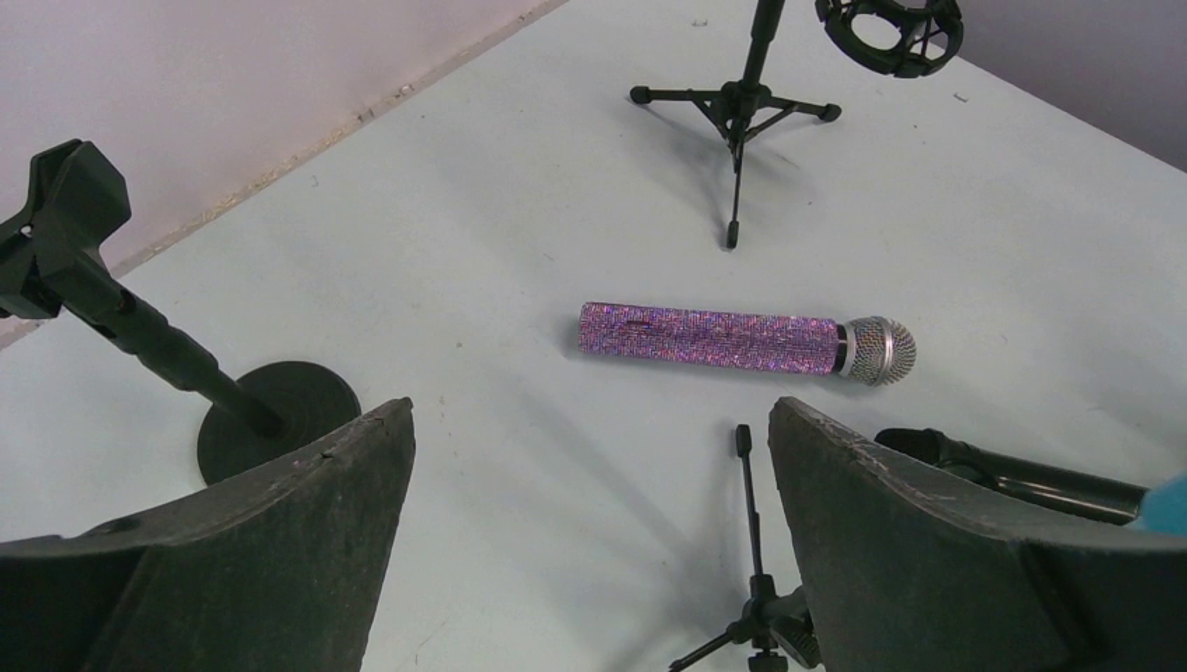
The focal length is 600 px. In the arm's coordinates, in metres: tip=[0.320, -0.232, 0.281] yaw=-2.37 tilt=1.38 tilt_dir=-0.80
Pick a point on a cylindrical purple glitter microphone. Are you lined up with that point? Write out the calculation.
Cylindrical purple glitter microphone: at (862, 349)
Where the gripper would land if lowered straight down: (601, 574)
Gap right in the image ≈ 0.182 m
Gap up in the image ≈ 0.138 m
Image right, in the arm's axes = (cos(yaw), sin(yaw)) = (cos(-2.37), sin(-2.37)) = (-0.717, -0.697)
Image up, in the arm's axes = (-sin(yaw), cos(yaw)) = (0.697, -0.717)
Move = gap right · image right + gap up · image up = 0.182 · (-0.717, -0.697) + 0.138 · (0.697, -0.717) = (-0.034, -0.226) m
Target = tip + move = (0.320, -0.232) + (-0.034, -0.226) = (0.286, -0.458) m
Length of the move = √((-0.034)² + (-0.226)²) = 0.229 m
Lined up (within 0.02 m)? 0.229 ≥ 0.02, so no
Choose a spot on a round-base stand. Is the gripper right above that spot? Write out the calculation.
Round-base stand: at (303, 391)
Where the gripper would land if lowered straight down: (601, 574)
Gap right in the image ≈ -0.212 m
Gap up in the image ≈ 0.122 m
Image right, in the arm's axes = (cos(yaw), sin(yaw)) = (cos(-2.37), sin(-2.37)) = (-0.717, -0.697)
Image up, in the arm's axes = (-sin(yaw), cos(yaw)) = (0.697, -0.717)
Move = gap right · image right + gap up · image up = -0.212 · (-0.717, -0.697) + 0.122 · (0.697, -0.717) = (0.237, 0.060) m
Target = tip + move = (0.320, -0.232) + (0.237, 0.060) = (0.557, -0.172) m
Length of the move = √(0.237² + 0.060²) = 0.244 m
Lined up (within 0.02 m)? 0.244 ≥ 0.02, so no
